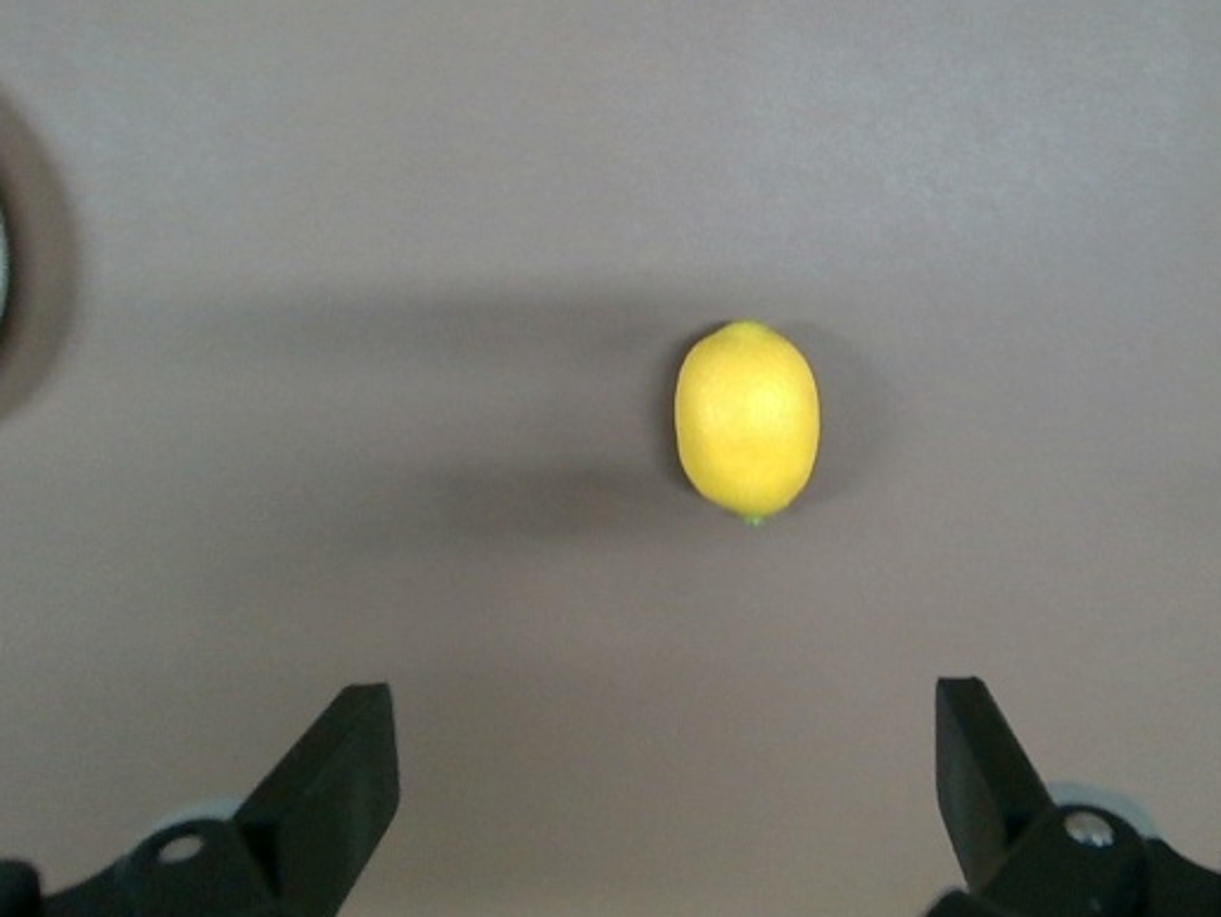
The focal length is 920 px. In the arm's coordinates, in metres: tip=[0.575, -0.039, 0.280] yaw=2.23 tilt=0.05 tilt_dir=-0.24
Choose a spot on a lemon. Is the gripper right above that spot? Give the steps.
Lemon: at (747, 390)
Going straight down, the gripper lands at: (717, 420)
Offset right in the image ≈ 0.012 m
Offset up in the image ≈ 0.012 m
Image right, in the arm's axes = (cos(yaw), sin(yaw)) = (cos(2.23), sin(2.23)) = (-0.612, 0.790)
Image up, in the arm's axes = (-sin(yaw), cos(yaw)) = (-0.790, -0.612)
Move = offset right · image right + offset up · image up = 0.012 · (-0.612, 0.790) + 0.012 · (-0.790, -0.612) = (-0.017, 0.002) m
New position = tip + move = (0.575, -0.039) + (-0.017, 0.002) = (0.558, -0.037) m
Distance to move = √((-0.017)² + 0.002²) = 0.017 m
Lined up (within 0.02 m)? 0.017 < 0.02, so yes
